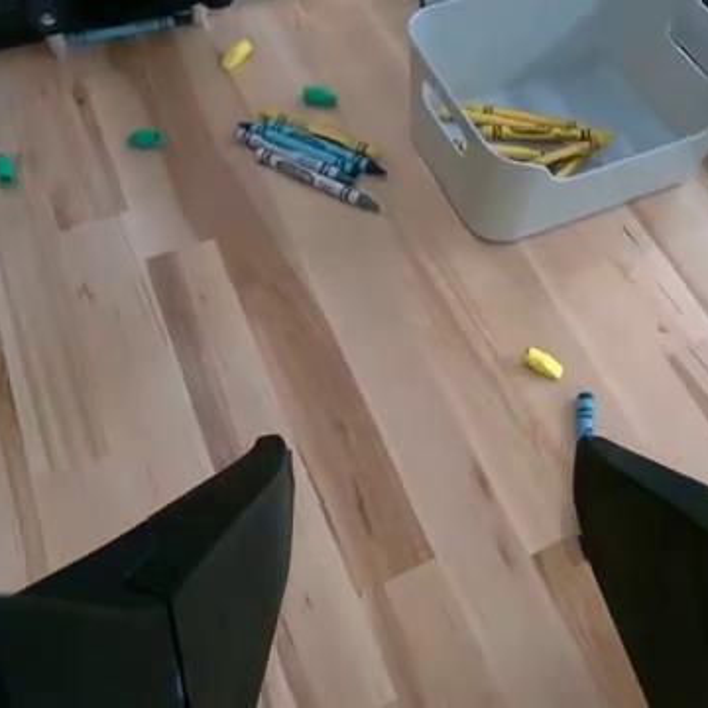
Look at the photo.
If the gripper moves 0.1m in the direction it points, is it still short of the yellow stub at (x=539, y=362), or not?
yes
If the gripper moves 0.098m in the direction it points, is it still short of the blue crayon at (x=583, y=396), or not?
yes
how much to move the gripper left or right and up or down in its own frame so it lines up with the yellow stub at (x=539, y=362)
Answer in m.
0.079 right / 0.079 down
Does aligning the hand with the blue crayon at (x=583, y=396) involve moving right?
yes
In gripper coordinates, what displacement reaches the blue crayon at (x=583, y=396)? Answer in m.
0.102 right / 0.095 down / 0.236 forward
